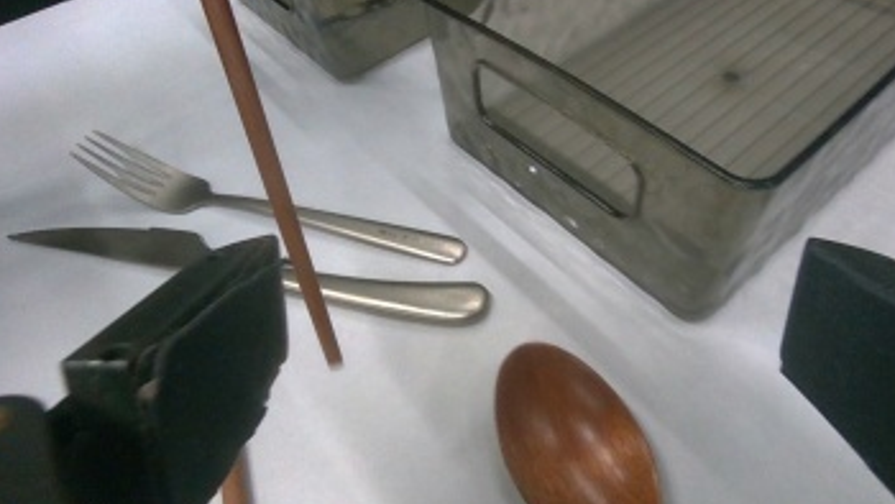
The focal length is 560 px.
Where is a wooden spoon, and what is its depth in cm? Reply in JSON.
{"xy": [574, 443], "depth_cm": 16.1}
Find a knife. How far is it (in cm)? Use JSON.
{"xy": [438, 303], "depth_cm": 21.2}
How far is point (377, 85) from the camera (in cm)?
30.8
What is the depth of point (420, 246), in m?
0.232
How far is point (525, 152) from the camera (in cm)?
22.2
